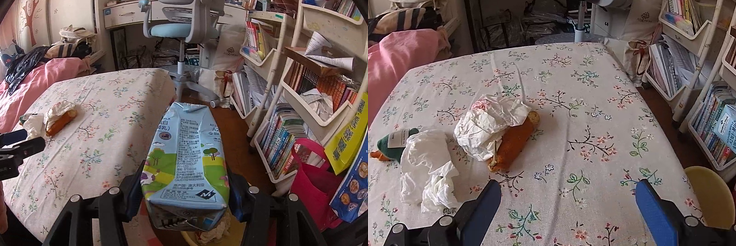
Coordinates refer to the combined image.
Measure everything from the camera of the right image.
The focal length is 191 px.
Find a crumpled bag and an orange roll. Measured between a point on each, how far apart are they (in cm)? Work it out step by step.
Crumpled bag: pixel (488, 128), depth ≈ 18.8 cm
Orange roll: pixel (511, 146), depth ≈ 20.0 cm
Offset across the image ≈ 3.0 cm
Depth offset = 20.0 - 18.8 = 1.2 cm
Distance = √(offset across the image² + depth offset²) = √(3.0² + 1.2²) = 3.2 cm
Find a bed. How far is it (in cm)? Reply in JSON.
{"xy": [556, 103], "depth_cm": 26.9}
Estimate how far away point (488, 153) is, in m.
0.19
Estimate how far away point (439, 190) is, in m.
0.14
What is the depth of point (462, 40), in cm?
98.8
